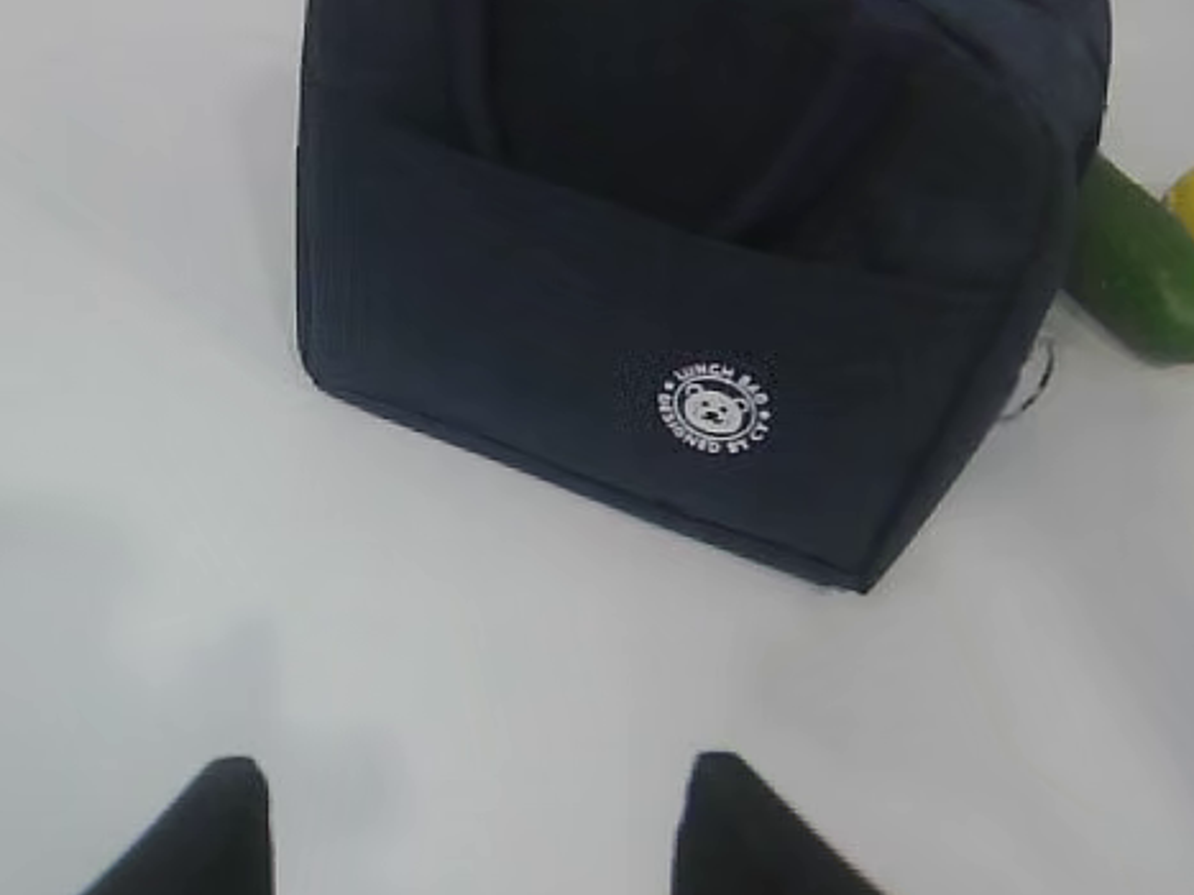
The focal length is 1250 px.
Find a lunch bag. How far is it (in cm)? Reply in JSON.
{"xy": [683, 221], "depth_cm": 34.4}
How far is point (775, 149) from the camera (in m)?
0.320
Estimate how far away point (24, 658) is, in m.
0.390
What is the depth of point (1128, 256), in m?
0.487
